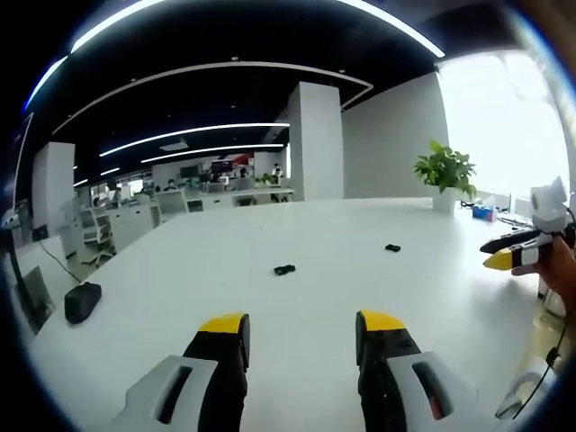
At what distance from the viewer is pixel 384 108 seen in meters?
2.26

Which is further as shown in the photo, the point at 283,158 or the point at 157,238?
the point at 283,158

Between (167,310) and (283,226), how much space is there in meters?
0.41

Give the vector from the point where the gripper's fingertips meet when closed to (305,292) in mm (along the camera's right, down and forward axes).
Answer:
(13, 31, 104)

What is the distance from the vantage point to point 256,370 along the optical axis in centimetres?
11.7

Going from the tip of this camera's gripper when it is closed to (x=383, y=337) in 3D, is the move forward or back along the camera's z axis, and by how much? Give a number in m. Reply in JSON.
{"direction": "back", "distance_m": 0.052}

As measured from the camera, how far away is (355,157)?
124.05 inches

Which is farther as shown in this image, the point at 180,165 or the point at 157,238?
the point at 180,165

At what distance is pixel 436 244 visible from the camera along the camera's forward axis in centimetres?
35.0

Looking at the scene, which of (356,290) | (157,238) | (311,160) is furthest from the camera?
(311,160)

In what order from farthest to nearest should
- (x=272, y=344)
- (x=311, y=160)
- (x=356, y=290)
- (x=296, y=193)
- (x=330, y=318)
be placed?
(x=296, y=193)
(x=311, y=160)
(x=356, y=290)
(x=330, y=318)
(x=272, y=344)

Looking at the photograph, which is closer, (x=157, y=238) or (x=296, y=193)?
(x=157, y=238)

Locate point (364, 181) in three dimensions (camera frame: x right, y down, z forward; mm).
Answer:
(1130, -769, 3035)

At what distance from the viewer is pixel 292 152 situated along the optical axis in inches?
119.88

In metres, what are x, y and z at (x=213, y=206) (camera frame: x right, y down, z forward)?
(-1.079, -0.265, 2.314)

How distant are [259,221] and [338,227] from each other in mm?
261

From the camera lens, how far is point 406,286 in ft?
0.71

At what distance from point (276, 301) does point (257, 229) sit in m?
0.34

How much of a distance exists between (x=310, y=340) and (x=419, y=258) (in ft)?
0.84

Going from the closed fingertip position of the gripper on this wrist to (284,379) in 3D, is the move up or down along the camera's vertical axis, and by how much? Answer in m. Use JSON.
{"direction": "down", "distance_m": 0.063}

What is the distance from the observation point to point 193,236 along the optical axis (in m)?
0.48

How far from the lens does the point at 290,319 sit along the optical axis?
0.18 metres

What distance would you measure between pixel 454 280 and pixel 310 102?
302.9cm

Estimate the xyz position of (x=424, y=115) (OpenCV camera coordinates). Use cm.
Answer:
(159.9, -139.8, 170.4)

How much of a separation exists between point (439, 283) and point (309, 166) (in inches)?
107.78

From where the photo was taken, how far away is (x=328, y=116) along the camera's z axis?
2619mm

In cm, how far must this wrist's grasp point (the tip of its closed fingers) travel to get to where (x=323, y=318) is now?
7.7
